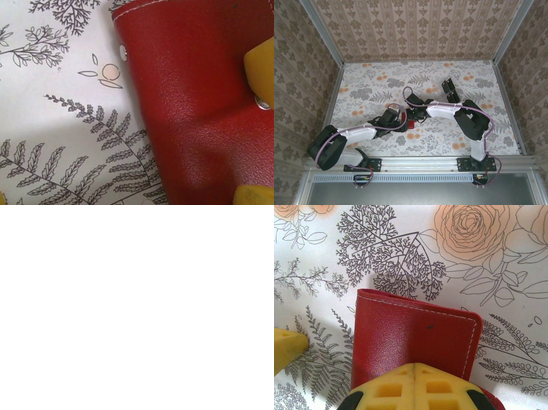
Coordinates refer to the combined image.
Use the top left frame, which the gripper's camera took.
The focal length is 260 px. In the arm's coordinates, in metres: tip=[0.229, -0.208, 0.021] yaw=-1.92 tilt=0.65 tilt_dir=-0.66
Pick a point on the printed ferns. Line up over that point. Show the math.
Printed ferns: at (41, 168)
Where the gripper would land: (120, 190)
Gap right in the image: about -0.031 m
Gap up in the image: about 0.010 m
Image right, in the arm's axes = (cos(yaw), sin(yaw)) = (cos(-1.92), sin(-1.92)) = (-0.342, -0.940)
Image up, in the arm's axes = (-sin(yaw), cos(yaw)) = (0.940, -0.342)
Move = gap right * image right + gap up * image up = -0.031 * (-0.342, -0.940) + 0.010 * (0.940, -0.342) = (0.020, 0.026) m
Target = tip + move = (0.229, -0.208) + (0.020, 0.026) = (0.249, -0.182) m
Distance to move = sqrt(0.020^2 + 0.026^2) = 0.033 m
Lined up before moving (within 0.02 m)? 0.033 >= 0.02, so no
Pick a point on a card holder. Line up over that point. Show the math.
Card holder: at (210, 109)
Where the gripper would land: (120, 190)
Gap right in the image: about 0.031 m
Gap up in the image: about 0.032 m
Image right, in the arm's axes = (cos(yaw), sin(yaw)) = (cos(-1.92), sin(-1.92)) = (-0.342, -0.940)
Image up, in the arm's axes = (-sin(yaw), cos(yaw)) = (0.940, -0.342)
Move = gap right * image right + gap up * image up = 0.031 * (-0.342, -0.940) + 0.032 * (0.940, -0.342) = (0.019, -0.040) m
Target = tip + move = (0.229, -0.208) + (0.019, -0.040) = (0.248, -0.248) m
Distance to move = sqrt(0.019^2 + (-0.040)^2) = 0.044 m
Lined up before moving (within 0.02 m)? 0.044 >= 0.02, so no
